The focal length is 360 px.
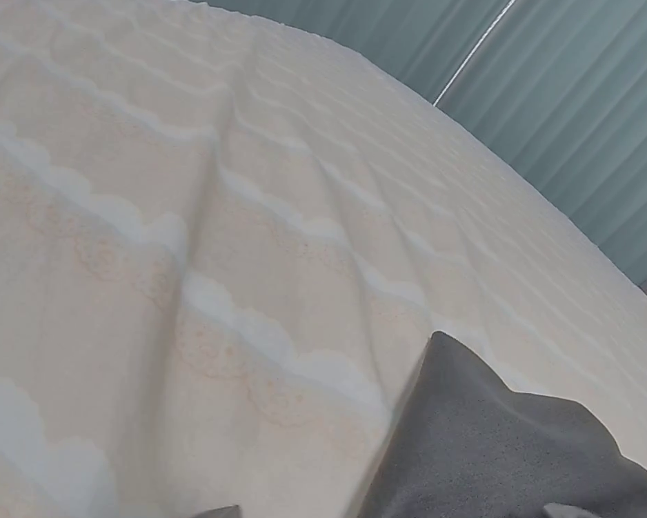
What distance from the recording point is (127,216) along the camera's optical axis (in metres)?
0.132

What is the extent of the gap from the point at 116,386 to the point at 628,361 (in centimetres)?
50.6

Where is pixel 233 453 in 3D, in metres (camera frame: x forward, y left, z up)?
(0.088, 0.026, -0.051)

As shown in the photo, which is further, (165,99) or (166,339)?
(165,99)

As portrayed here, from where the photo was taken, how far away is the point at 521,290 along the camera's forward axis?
0.286 metres

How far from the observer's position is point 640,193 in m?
1.228

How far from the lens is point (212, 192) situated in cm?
17.3

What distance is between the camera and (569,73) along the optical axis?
3.936 ft

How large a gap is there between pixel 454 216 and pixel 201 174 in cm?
23.7

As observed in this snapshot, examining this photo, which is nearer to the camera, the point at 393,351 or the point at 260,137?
the point at 393,351

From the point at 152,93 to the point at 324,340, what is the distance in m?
0.195

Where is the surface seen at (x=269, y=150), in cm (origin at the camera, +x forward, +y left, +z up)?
(23.3, 3.5, 7.0)

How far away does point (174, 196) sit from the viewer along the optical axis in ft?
0.498

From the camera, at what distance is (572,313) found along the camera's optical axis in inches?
12.82

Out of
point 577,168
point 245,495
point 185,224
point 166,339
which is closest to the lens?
point 245,495

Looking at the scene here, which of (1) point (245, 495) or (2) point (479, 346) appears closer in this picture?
(1) point (245, 495)

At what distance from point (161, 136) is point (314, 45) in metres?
0.749

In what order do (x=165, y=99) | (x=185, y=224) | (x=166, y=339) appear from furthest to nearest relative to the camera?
(x=165, y=99) → (x=185, y=224) → (x=166, y=339)

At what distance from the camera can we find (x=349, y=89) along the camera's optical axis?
54.8cm

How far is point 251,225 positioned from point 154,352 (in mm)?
80

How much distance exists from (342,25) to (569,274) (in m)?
1.503

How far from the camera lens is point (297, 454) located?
0.096 m

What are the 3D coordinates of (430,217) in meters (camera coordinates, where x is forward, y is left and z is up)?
(0.291, -0.086, 0.036)
